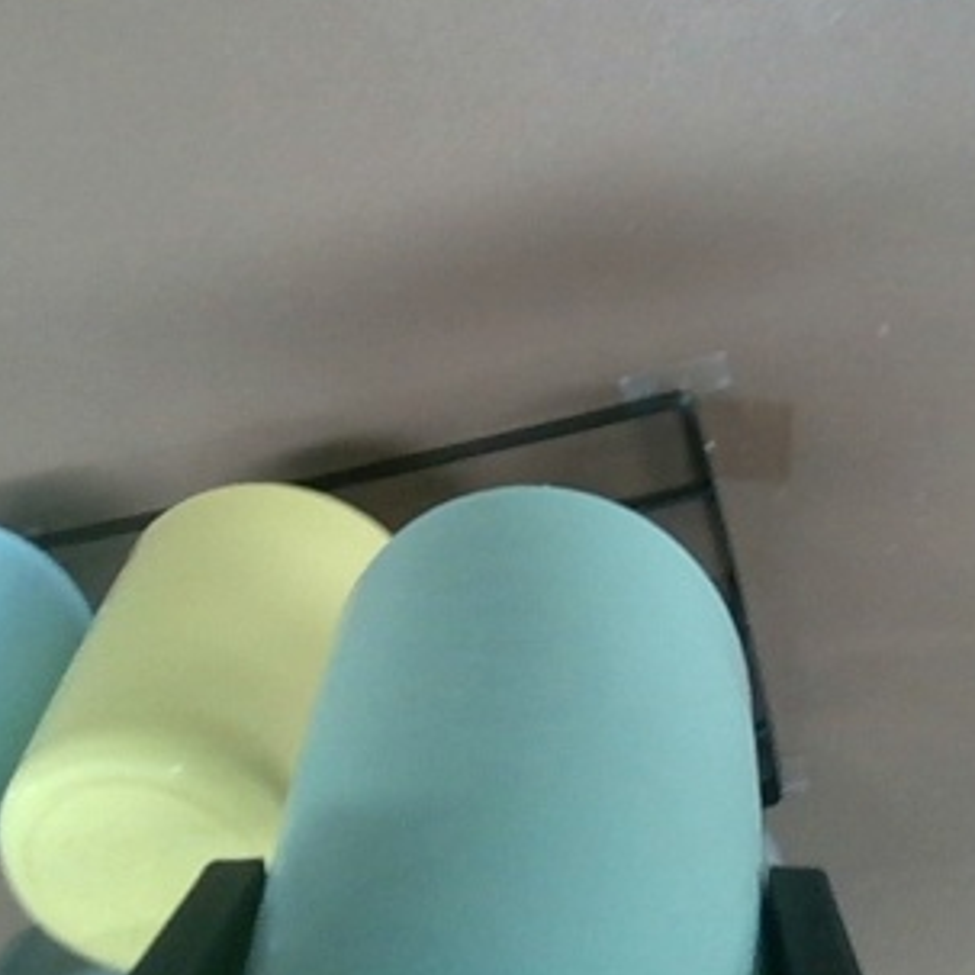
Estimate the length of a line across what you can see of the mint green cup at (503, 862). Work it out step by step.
Real size ≈ 5.5 cm
Opposite edges: (271, 862), (761, 862)
Size in the image = 761 - 271 = 490 px
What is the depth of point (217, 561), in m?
0.257
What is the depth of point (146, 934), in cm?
23.5
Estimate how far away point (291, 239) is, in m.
0.341
